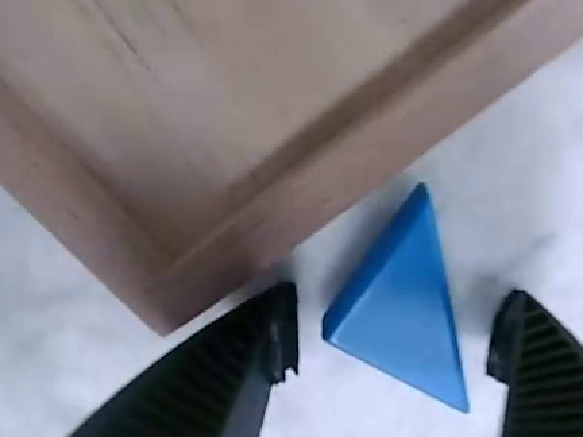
Going straight from the surface at (485,323) to the tray @ (219,65) covers eight centimetres.
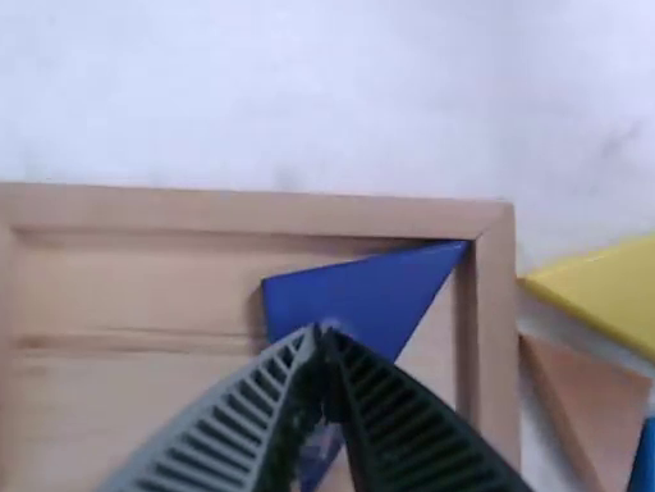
Going straight from the square wooden tray @ (238,204) to the dark blue triangle @ (372,294) covers four centimetres.
